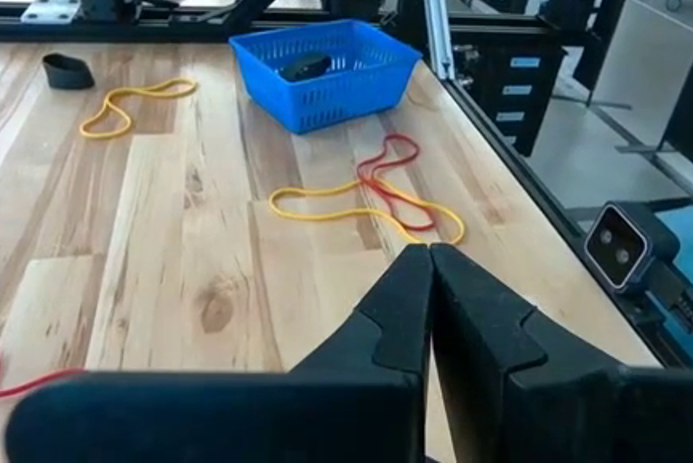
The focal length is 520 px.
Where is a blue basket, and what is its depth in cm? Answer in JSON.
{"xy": [359, 88], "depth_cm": 47.5}
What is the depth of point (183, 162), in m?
0.413
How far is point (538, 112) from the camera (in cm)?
77.8
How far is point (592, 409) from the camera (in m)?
0.040
